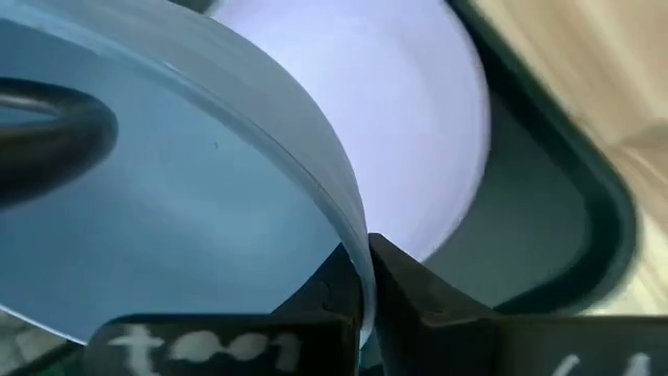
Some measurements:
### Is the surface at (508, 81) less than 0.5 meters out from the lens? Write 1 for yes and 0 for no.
1

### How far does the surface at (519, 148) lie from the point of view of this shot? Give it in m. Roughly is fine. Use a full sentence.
From the lens, the surface at (519, 148) is about 0.23 meters away.

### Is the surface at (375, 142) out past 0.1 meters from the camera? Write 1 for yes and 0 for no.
1

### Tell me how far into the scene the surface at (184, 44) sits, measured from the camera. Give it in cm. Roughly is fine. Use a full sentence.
From the viewpoint of this photo, the surface at (184, 44) is 7 centimeters away.

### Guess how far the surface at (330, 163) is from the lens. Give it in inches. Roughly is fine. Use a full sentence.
In this image, the depth of the surface at (330, 163) is roughly 3 inches.

